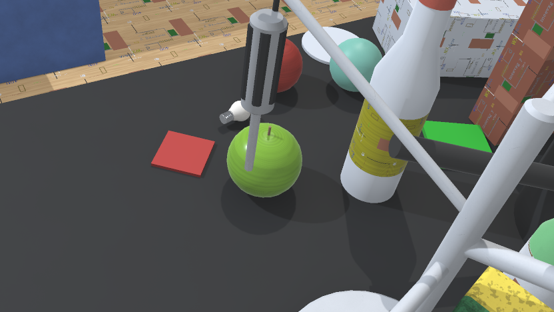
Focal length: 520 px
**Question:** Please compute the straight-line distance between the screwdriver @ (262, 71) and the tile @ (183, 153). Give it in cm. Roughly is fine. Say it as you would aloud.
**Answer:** twenty-seven centimetres

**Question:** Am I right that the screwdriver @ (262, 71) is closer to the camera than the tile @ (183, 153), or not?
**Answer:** yes

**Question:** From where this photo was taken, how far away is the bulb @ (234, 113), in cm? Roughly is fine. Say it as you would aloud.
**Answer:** fifty-nine centimetres

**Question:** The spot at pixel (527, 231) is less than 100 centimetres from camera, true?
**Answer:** yes

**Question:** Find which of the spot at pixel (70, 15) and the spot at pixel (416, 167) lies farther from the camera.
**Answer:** the spot at pixel (70, 15)

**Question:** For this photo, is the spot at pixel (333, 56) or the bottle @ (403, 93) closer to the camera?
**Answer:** the spot at pixel (333, 56)

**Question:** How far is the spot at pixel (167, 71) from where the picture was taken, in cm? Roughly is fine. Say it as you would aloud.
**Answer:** sixty-six centimetres

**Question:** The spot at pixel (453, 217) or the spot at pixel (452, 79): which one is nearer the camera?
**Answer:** the spot at pixel (453, 217)

